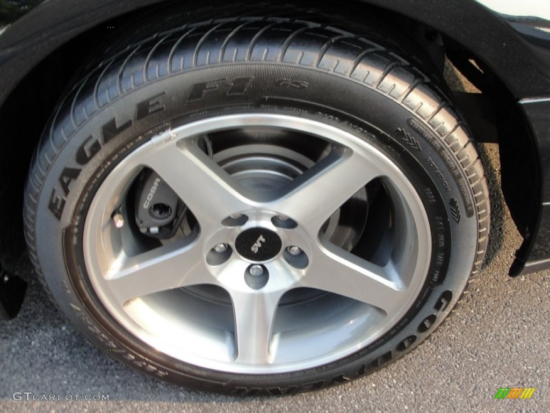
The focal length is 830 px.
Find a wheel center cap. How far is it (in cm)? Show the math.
Position in the image: (258, 244)
Opposite edges: (234, 243), (282, 244)
Size in the image = √((282 - 234)² + (244 - 243)²) = 48 px
True size ≈ 6.8 cm
Distance from the camera = focal length · true size / size in the image = 830 · 6.8 / 48 = 117.6 cm
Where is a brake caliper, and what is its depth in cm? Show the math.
Position in the image: (156, 206)
Opposite edges: (150, 169), (160, 237)
Size in the image = √((160 - 150)² + (237 - 169)²) = 69 px
True size ≈ 10.2 cm
Distance from the camera = focal length · true size / size in the image = 830 · 10.2 / 69 = 122.7 cm
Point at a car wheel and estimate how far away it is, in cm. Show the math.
Position in the image: (255, 205)
Opposite edges: (27, 205), (486, 201)
Size in the image = √((486 - 27)² + (205 - 201)²) = 459 px
True size ≈ 64.5 cm
Distance from the camera = focal length · true size / size in the image = 830 · 64.5 / 459 = 116.6 cm
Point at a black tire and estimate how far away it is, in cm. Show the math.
Position in the image: (278, 88)
Opposite edges: (30, 168), (479, 164)
Size in the image = √((479 - 30)² + (168 - 164)²) = 449 px
True size ≈ 59.0 cm
Distance from the camera = focal length · true size / size in the image = 830 · 59.0 / 449 = 109.1 cm
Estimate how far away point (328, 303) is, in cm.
133.6
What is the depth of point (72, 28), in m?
1.058
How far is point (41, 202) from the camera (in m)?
1.135
